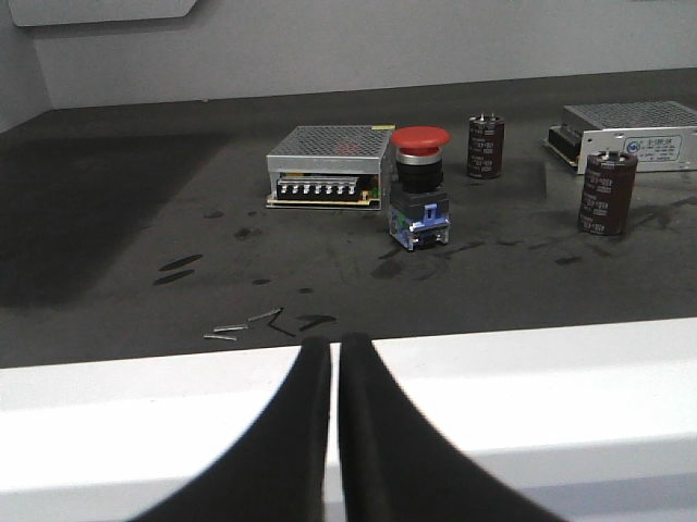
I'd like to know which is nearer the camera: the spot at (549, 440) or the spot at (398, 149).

the spot at (549, 440)

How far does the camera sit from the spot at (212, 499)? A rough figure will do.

6 cm

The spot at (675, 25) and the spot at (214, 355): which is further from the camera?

the spot at (675, 25)

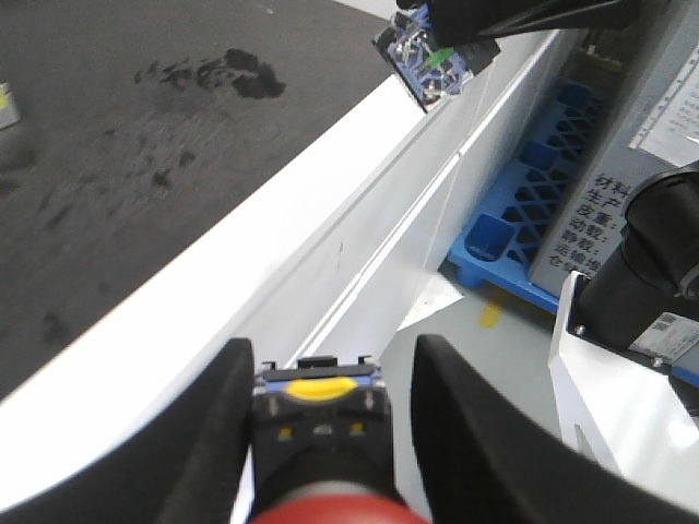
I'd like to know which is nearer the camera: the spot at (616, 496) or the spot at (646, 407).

the spot at (616, 496)

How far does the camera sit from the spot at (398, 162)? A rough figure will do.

54 cm

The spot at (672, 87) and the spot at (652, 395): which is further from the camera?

the spot at (672, 87)

